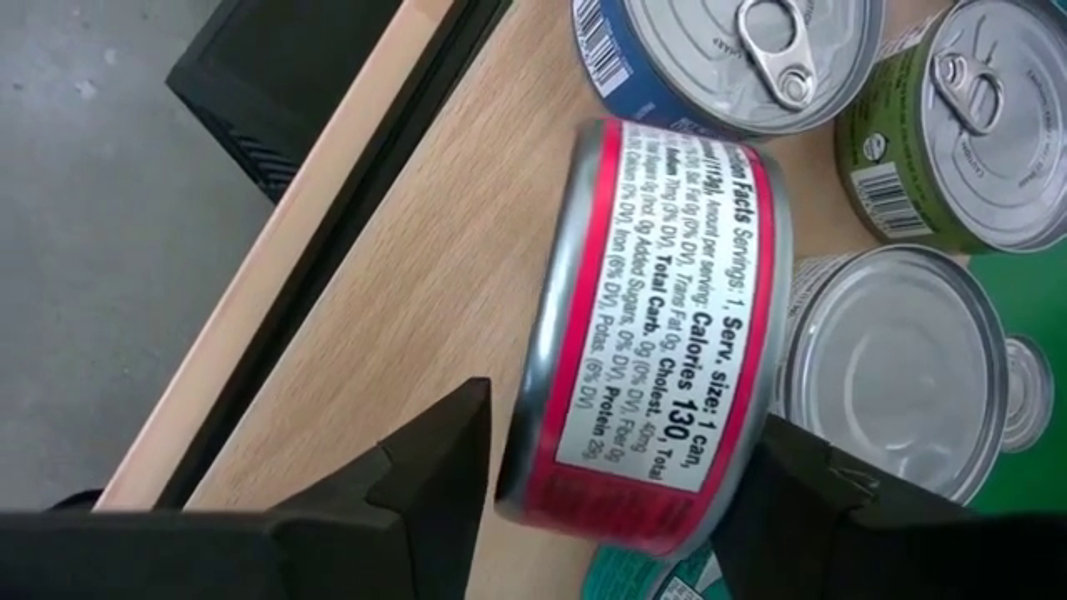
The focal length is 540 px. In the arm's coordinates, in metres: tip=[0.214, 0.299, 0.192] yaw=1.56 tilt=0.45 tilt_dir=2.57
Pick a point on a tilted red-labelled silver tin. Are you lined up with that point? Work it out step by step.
Tilted red-labelled silver tin: pixel (651, 340)
Going straight down, the gripper lands at: (588, 398)
Error right in the image ≈ -0.005 m (measured parallel to the ground, though from here the point appears right of the landing spot)
Error up in the image ≈ 0.014 m
Image right, in the arm's axes = (cos(yaw), sin(yaw)) = (cos(1.56), sin(1.56)) = (0.011, 1.000)
Image up, in the arm's axes = (-sin(yaw), cos(yaw)) = (-1.000, 0.011)
Move = error right × image right + error up × image up = -0.005 × (0.011, 1.000) + 0.014 × (-1.000, 0.011) = (-0.014, -0.005) m
Target = tip + move = (0.214, 0.299) + (-0.014, -0.005) = (0.200, 0.294) m
Length of the move = √((-0.014)² + (-0.005)²) = 0.015 m
Lined up (within 0.02 m)? 0.015 < 0.02, so yes
